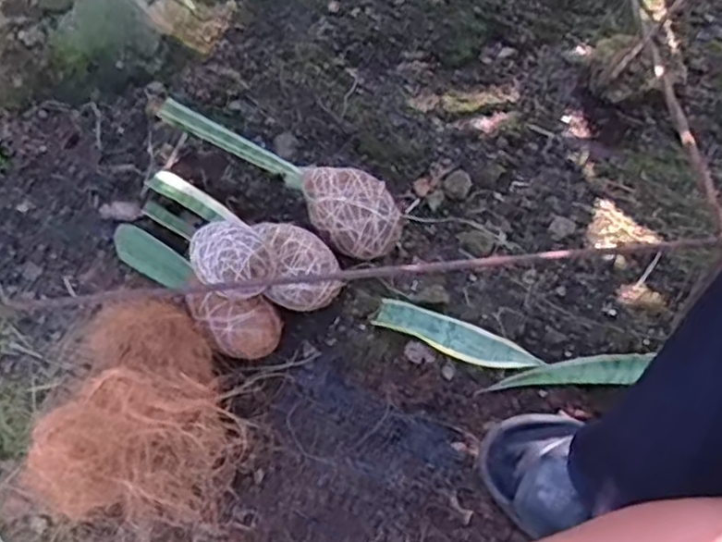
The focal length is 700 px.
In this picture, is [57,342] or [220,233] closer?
[220,233]

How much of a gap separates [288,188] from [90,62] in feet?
1.062

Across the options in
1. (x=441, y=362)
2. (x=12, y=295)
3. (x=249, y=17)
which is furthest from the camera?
(x=249, y=17)

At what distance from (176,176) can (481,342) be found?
38.9cm

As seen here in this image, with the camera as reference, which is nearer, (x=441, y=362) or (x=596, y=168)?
(x=441, y=362)

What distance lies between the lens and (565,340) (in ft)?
2.243

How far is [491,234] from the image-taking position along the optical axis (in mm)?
742

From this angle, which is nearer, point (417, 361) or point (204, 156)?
point (417, 361)

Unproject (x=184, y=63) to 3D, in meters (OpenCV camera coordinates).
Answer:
(-0.230, -0.270, 0.908)

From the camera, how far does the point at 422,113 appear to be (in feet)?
2.778

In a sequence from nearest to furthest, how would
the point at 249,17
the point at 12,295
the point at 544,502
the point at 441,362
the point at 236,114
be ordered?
the point at 544,502, the point at 441,362, the point at 12,295, the point at 236,114, the point at 249,17

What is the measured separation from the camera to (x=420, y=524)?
0.570 m

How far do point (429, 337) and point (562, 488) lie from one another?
0.190 meters

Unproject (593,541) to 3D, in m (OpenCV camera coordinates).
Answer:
(0.124, 0.144, 0.371)

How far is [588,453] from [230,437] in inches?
11.48

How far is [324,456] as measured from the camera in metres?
0.609

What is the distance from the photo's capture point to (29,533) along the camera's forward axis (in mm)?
617

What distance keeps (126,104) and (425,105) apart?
1.222ft

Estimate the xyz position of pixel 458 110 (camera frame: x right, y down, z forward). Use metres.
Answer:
(0.119, -0.194, 0.846)

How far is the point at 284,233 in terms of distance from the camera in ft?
2.243

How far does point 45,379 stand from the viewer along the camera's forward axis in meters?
0.692

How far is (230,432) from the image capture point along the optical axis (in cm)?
59.9

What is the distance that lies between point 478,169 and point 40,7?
59.6cm
